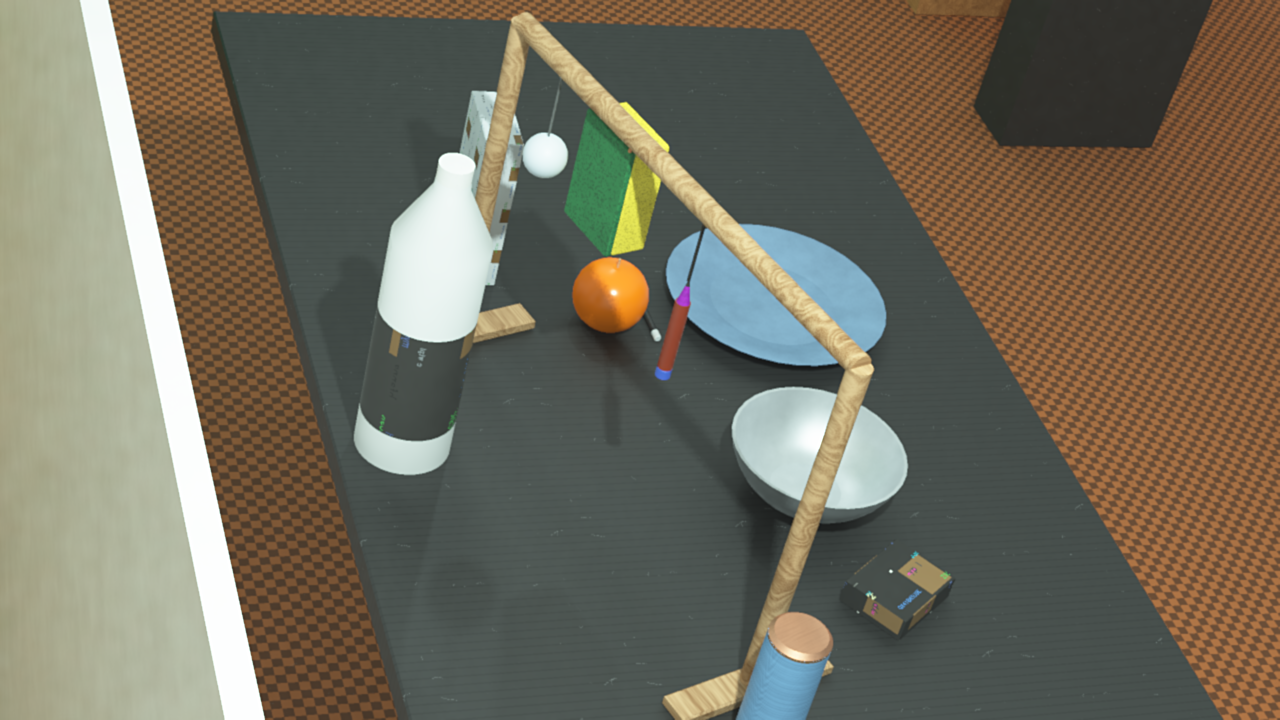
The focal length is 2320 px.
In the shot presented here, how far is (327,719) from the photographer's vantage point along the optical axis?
2712mm

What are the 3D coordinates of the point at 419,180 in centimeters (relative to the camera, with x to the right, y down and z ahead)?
(-23.2, -18.9, 244.1)

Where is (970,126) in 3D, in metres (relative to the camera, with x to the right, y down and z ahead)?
(0.583, -0.412, 4.084)

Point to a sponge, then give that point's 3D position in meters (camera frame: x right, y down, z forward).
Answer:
(612,188), at (-0.023, -0.146, 1.970)

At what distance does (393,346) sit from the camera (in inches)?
78.72

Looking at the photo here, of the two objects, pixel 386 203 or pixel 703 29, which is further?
pixel 703 29

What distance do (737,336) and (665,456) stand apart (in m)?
0.204

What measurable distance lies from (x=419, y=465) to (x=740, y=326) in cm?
42.7

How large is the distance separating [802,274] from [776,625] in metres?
0.685

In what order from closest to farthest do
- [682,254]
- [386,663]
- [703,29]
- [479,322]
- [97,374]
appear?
[97,374]
[386,663]
[479,322]
[682,254]
[703,29]

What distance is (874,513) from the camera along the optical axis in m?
2.178

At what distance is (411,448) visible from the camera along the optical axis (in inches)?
81.21

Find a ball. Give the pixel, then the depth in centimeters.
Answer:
(545, 155), 202.9 centimeters

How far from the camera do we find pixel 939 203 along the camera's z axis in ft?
12.685

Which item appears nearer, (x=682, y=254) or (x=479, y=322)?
(x=479, y=322)

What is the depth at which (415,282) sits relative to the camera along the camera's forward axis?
1.951 m

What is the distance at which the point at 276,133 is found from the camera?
2452 mm

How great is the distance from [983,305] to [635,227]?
68.98 inches

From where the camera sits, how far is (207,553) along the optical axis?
51.61 inches
